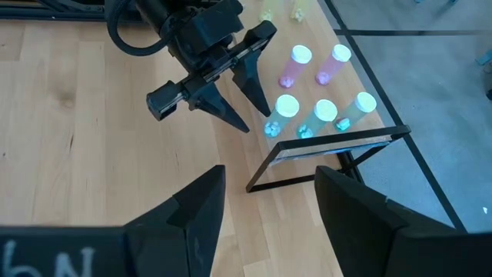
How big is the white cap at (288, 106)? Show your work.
Actual size ≈ 2.7 cm
Opposite edges: (279, 97), (295, 114)
Size in pixels = √((295 − 279)² + (114 − 97)²) = 23 px
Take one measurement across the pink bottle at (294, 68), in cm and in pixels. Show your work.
Actual size ≈ 6.6 cm
Opposite edges: (284, 88), (305, 47)
Size in pixels = √((305 − 284)² + (88 − 47)²) = 46 px
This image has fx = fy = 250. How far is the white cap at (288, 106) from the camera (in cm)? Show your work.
Depth = focal length × actual size ÷ size in pixels = 250 × 2.7 ÷ 23 = 29.3 cm
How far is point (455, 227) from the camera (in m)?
1.490
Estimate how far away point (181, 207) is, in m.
0.069
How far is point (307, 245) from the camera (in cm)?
42.0
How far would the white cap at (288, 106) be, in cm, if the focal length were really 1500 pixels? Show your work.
Depth = focal length × actual size ÷ size in pixels = 1500 × 2.7 ÷ 23 = 176.1 cm
